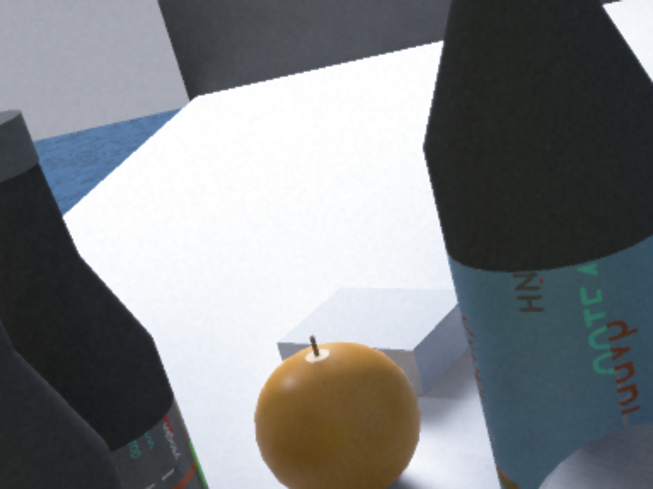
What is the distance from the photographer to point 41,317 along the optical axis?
14.17 inches

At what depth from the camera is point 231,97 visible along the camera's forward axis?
4.780 ft

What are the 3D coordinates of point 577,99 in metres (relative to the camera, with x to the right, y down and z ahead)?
(0.073, -0.042, 0.317)

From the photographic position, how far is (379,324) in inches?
24.09

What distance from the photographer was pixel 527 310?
33.9 centimetres

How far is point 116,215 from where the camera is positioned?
3.533ft

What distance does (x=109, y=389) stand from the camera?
36.4 cm

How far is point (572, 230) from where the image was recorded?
1.065ft

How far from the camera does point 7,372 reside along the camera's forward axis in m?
0.297

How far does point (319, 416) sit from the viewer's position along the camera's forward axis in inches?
18.44
